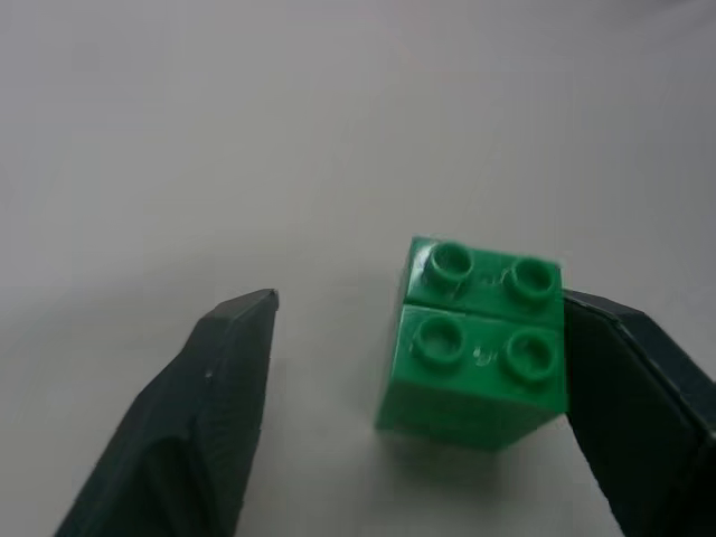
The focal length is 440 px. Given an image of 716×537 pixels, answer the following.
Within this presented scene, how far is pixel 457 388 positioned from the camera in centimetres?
7.7

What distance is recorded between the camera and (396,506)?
0.095 m

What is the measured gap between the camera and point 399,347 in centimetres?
8.1

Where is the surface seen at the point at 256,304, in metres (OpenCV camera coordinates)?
(-0.020, 0.007, 0.089)

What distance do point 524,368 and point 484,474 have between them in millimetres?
36

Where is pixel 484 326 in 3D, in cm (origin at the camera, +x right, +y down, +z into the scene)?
(2.4, 1.1, 8.3)

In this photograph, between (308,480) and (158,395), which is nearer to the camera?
(158,395)

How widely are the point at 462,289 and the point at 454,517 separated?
0.162 feet

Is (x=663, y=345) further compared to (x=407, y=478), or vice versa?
(x=407, y=478)

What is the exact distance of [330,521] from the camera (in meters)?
0.092

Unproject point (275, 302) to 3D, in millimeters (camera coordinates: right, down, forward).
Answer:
(-18, 7, 99)

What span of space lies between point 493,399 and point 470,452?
31 mm

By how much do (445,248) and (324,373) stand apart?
0.044m

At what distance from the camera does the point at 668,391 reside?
0.061m

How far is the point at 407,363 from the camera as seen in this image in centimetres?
7.9

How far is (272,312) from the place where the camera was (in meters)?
0.096

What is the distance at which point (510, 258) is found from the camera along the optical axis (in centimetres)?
9.0

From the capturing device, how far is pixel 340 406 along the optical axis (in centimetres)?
10.6

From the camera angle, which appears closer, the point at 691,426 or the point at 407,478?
the point at 691,426

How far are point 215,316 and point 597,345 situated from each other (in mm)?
69
